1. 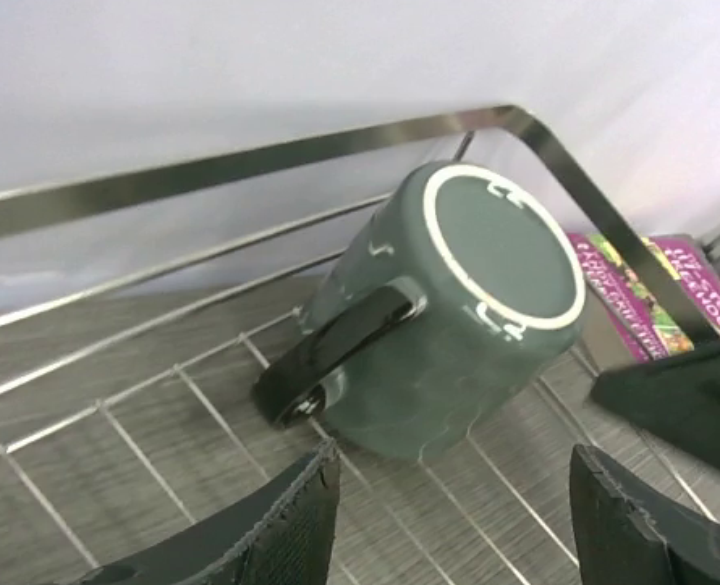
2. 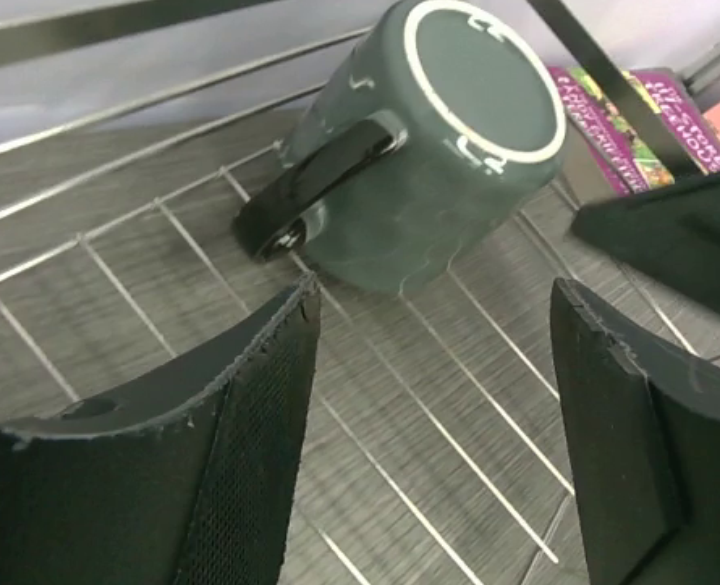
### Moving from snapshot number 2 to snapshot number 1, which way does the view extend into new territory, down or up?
up

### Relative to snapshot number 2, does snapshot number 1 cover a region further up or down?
up

